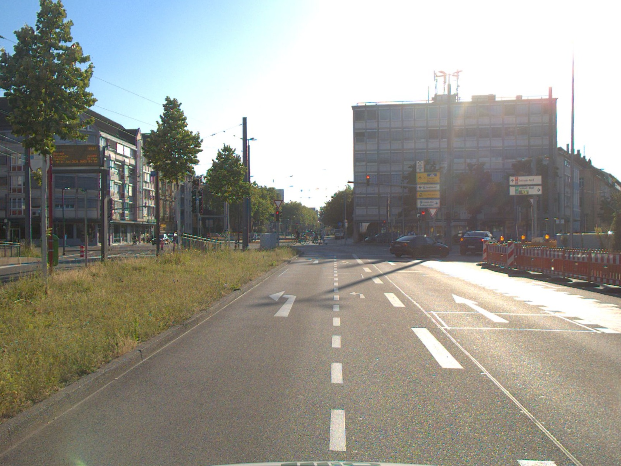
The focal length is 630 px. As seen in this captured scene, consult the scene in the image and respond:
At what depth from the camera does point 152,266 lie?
18193 mm

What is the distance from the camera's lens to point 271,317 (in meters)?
11.3

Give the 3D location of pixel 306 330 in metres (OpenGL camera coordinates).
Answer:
(-0.06, -1.47, -9.87)

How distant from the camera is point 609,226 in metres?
32.4

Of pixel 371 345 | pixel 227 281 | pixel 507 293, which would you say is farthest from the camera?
pixel 507 293

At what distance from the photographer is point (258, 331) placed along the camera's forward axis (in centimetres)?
972

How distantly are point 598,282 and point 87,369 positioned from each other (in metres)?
18.8

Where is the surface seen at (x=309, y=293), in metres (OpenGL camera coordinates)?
(-0.02, -1.45, -15.70)

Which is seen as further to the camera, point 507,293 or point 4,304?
point 507,293

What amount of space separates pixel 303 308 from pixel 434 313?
259 centimetres

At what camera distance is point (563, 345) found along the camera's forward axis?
8864mm

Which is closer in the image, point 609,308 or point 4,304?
point 4,304

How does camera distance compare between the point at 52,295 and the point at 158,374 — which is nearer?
the point at 158,374

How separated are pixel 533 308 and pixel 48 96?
34.2 feet

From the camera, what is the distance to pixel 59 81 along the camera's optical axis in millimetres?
10888

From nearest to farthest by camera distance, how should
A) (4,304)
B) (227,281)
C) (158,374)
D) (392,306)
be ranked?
(158,374) → (4,304) → (392,306) → (227,281)

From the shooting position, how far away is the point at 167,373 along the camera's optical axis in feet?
22.1

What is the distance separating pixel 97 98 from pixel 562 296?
38.8 feet

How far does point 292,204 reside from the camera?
50941 millimetres

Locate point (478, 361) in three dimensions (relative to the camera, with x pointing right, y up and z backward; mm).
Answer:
(2051, -1491, -7705)

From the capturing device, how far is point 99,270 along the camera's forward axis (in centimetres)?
1563

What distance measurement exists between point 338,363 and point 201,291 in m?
6.77

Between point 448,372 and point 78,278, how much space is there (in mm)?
9586
